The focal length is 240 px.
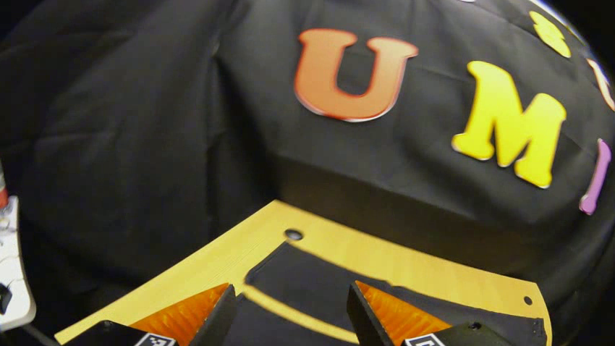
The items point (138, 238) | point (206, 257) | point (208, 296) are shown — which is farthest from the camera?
point (138, 238)

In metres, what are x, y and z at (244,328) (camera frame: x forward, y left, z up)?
(0.290, 0.104, -0.290)

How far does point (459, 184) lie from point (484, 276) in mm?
414

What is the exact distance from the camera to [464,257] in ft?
1.913

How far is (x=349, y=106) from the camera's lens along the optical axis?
0.616 meters

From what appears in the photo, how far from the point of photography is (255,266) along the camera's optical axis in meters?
0.447

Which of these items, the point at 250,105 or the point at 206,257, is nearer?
the point at 206,257

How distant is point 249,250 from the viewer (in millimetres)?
502

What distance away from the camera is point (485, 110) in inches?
18.41

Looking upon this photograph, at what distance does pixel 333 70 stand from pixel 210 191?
2.017 feet

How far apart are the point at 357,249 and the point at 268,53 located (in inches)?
28.99

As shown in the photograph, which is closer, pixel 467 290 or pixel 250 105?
pixel 467 290

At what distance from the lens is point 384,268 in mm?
538

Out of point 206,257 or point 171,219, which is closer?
point 206,257

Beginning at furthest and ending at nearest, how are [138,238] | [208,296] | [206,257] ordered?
[138,238] > [206,257] > [208,296]

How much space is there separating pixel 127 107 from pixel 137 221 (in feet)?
1.361

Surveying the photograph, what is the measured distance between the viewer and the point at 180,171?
2.242 ft

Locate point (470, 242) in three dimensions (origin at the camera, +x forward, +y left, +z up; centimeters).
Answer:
(56.5, -51.7, -22.9)

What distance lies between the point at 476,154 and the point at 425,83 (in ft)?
0.835

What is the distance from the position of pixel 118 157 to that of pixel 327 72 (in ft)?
2.221

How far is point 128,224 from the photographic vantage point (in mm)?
570

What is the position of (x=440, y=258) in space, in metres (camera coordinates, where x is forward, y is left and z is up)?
(0.625, -0.444, -0.308)

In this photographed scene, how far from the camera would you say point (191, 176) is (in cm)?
71.7
